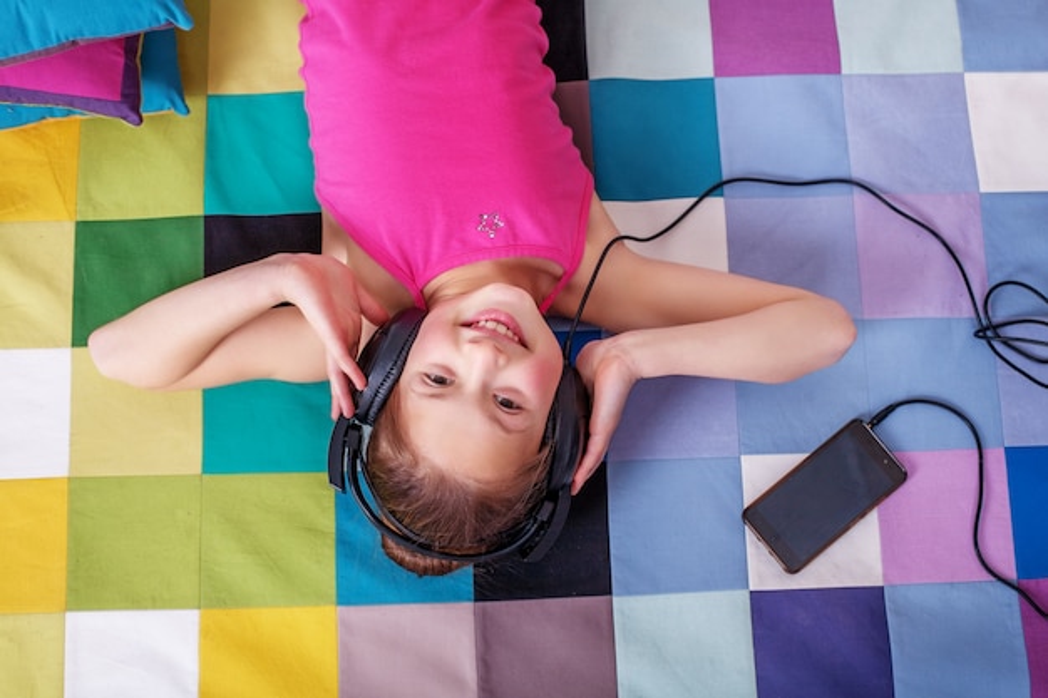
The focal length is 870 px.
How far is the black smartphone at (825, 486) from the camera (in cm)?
114.7
